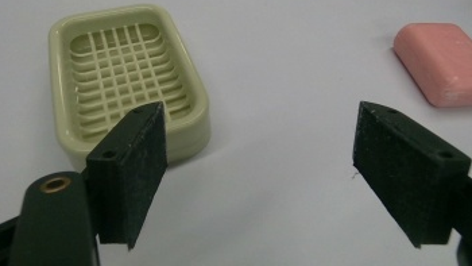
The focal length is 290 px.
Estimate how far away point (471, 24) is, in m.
0.30
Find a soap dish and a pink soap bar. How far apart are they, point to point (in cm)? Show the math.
Soap dish: at (123, 68), depth ≈ 20.6 cm
Pink soap bar: at (460, 80), depth ≈ 21.0 cm
Gap in the image plane ≈ 24.2 cm
Depth gap = 21.0 − 20.6 = 0.4 cm
Total distance = √(gap in the image plane² + depth gap²) = √(24.2² + 0.4²) = 24.2 cm
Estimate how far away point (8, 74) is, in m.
0.21
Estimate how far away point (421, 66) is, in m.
0.23
